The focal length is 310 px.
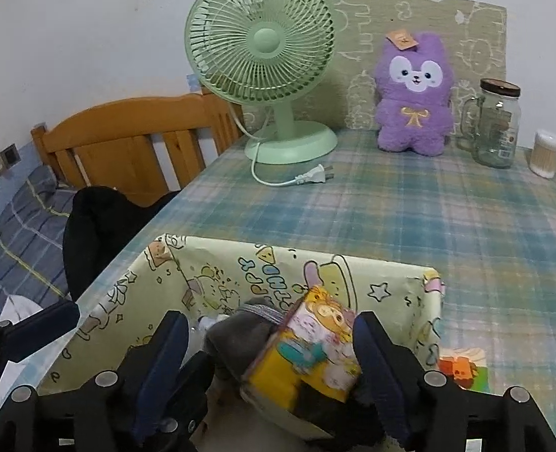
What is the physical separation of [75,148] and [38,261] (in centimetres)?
43.6

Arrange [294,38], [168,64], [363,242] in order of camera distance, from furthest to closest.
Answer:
[168,64]
[294,38]
[363,242]

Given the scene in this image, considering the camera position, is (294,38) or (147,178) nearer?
(294,38)

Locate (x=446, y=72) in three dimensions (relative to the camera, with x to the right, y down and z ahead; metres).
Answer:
(0.279, -0.255, 0.416)

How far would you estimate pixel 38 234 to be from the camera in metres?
0.757

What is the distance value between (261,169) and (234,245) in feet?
1.039

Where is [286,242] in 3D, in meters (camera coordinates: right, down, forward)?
(0.010, 0.018, 0.346)

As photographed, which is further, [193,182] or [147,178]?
[147,178]

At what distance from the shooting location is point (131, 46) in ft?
2.054

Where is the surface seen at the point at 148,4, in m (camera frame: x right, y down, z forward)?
(-0.295, -0.522, 0.544)

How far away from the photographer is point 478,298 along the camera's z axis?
24.1cm

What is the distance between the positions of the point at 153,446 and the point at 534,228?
0.431 meters

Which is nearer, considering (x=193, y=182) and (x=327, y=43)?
(x=327, y=43)

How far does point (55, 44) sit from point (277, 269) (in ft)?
3.443

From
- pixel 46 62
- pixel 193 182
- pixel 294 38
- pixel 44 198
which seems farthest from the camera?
pixel 44 198

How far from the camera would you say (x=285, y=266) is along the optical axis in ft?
0.622

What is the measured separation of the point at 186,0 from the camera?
1.714 ft

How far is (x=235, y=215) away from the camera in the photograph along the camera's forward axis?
0.406 meters

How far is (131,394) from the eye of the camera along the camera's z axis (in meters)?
0.066

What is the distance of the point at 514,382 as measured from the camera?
0.168 meters

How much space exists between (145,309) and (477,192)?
42.3 cm

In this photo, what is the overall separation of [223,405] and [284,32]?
413 mm

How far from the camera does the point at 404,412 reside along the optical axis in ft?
0.210
